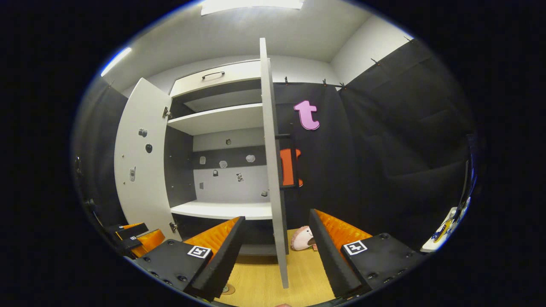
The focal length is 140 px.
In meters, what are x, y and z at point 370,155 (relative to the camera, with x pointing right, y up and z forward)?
(0.721, 0.007, 0.837)

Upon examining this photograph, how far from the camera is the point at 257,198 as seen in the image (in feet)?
2.480

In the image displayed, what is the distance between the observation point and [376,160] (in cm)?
78.5

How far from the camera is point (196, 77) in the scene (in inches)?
19.09

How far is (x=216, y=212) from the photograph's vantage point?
48.6cm

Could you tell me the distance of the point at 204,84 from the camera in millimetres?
477

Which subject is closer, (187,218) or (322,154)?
(187,218)

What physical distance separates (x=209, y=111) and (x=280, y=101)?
685 mm

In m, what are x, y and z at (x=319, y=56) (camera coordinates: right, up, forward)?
(0.679, 1.673, 1.419)

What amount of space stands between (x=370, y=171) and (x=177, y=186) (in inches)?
48.75

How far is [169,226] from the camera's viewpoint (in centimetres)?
38.6

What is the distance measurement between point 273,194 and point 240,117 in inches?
18.90

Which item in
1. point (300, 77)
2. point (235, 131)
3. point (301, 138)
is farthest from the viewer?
point (300, 77)

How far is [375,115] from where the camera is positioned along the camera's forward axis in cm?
74.6

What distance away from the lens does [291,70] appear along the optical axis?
4.560 feet

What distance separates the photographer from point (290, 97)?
1.007 m

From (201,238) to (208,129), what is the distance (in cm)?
72.2

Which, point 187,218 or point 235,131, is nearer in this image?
point 187,218

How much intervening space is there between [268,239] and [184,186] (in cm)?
54.3

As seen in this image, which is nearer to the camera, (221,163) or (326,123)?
(221,163)

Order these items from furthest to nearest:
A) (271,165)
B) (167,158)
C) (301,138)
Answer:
(301,138), (167,158), (271,165)

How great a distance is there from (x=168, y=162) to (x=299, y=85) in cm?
113.9

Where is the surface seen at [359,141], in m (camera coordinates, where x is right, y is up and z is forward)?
(0.676, 0.132, 0.911)
